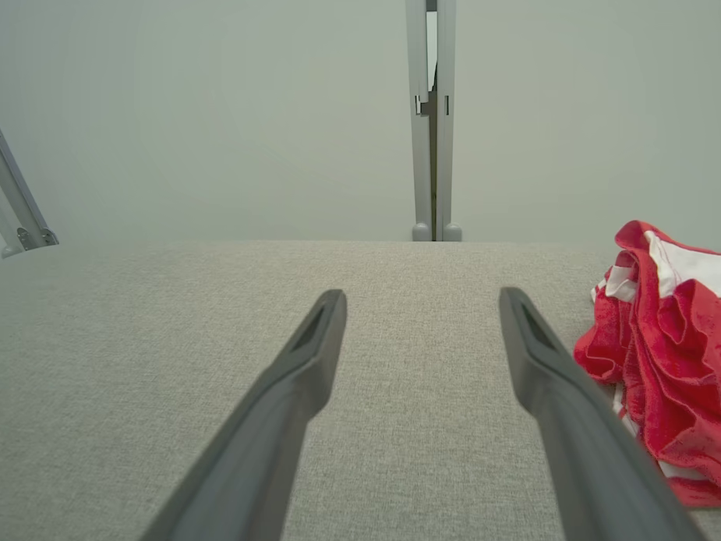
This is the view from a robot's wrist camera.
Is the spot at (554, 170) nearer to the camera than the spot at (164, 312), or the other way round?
the spot at (164, 312)
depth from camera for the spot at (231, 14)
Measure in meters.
about 0.733 m
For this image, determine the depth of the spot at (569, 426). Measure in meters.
about 0.066 m
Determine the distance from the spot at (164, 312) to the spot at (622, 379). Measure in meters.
about 0.385 m
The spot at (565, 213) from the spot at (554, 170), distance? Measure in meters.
about 0.099 m
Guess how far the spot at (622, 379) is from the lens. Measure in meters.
about 0.226 m
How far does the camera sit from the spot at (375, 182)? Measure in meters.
about 0.831 m
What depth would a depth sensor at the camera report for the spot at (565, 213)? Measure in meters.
about 0.760 m
